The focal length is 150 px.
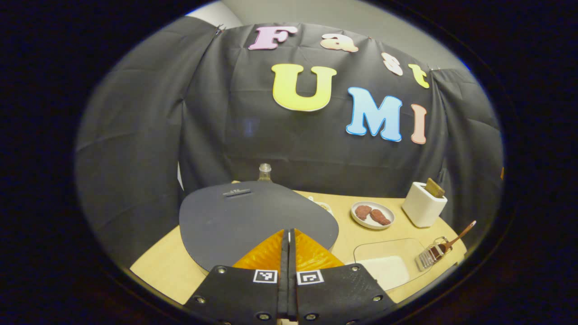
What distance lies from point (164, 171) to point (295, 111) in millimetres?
870

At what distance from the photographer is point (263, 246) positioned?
10.6 centimetres

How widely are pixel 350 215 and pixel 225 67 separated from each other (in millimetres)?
1145

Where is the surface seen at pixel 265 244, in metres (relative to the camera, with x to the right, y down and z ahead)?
(-0.021, 0.082, 0.110)

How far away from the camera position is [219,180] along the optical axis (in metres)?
0.852

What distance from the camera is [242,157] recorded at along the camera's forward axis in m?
0.789

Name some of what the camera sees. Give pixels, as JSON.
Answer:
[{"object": "rice cooker", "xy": [243, 216]}, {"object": "basket", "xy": [431, 255]}]

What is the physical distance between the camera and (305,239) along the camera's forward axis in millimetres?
120

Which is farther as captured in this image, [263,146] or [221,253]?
[263,146]

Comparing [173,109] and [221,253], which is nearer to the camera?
[221,253]

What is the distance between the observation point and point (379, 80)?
2.035ft

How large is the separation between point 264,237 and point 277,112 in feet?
2.267

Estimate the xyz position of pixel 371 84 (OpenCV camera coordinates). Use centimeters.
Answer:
(50.3, -54.3, 63.4)

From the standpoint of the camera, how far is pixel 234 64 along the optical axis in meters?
0.647

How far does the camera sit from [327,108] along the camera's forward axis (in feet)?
2.280

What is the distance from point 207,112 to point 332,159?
2.594 feet

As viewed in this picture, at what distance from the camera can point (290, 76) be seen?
65.8 centimetres
